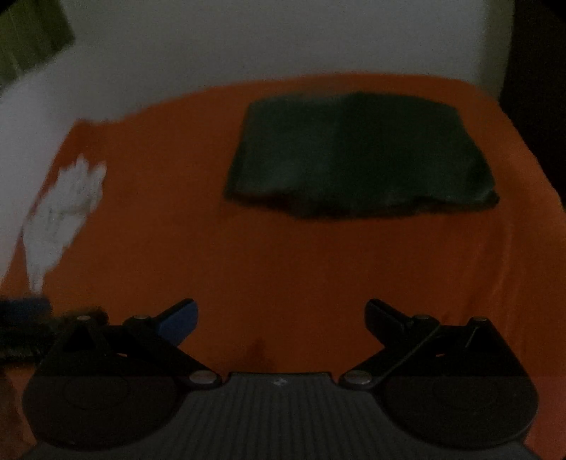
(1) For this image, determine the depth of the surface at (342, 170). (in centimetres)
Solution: 42.9cm
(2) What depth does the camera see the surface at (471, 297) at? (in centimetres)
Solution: 30.2cm
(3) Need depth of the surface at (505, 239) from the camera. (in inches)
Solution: 12.9in
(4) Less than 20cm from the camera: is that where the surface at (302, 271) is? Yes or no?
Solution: No
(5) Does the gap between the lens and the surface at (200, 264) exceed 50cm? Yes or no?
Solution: No
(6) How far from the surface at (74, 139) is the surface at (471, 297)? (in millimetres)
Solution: 1345mm
